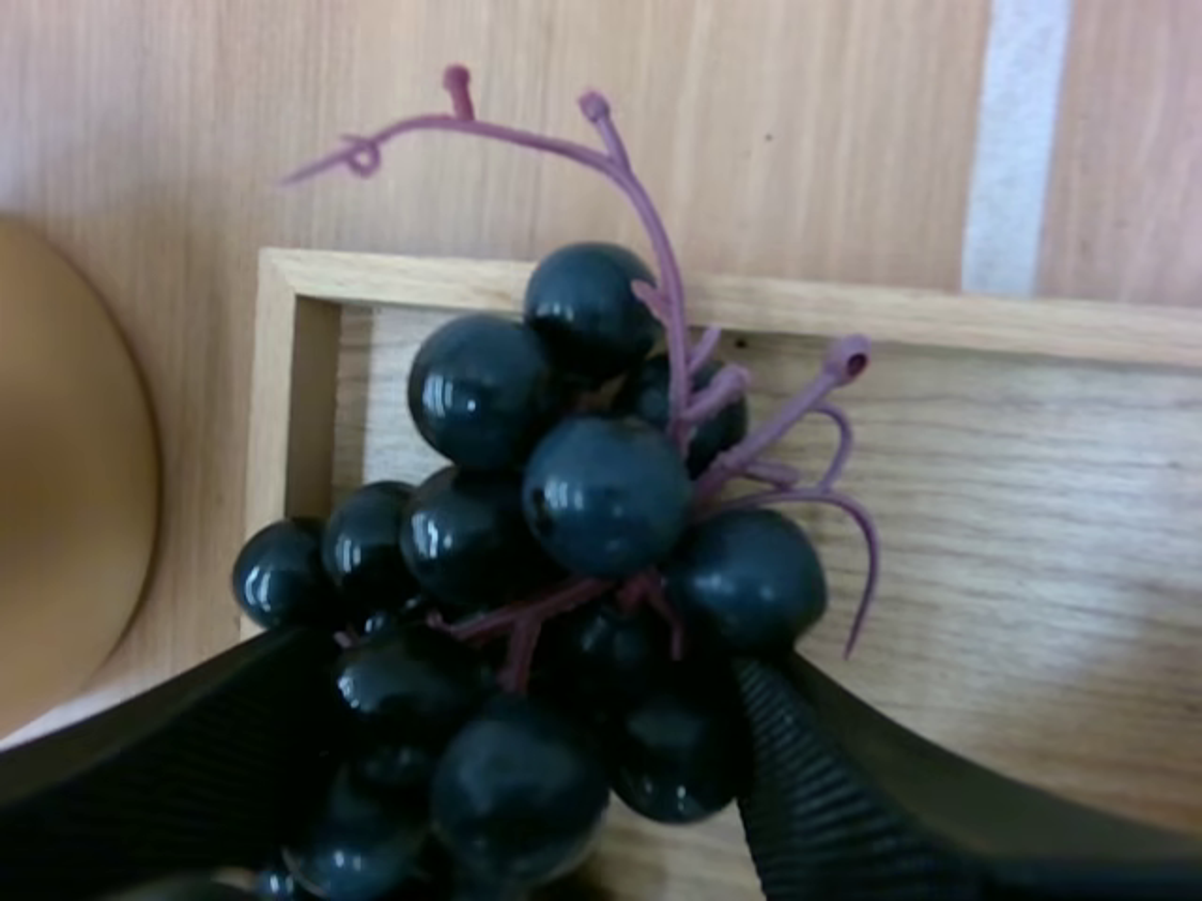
Operator: Would you mind estimating how wide one of the grapes is?
Robot: 0.020 m.
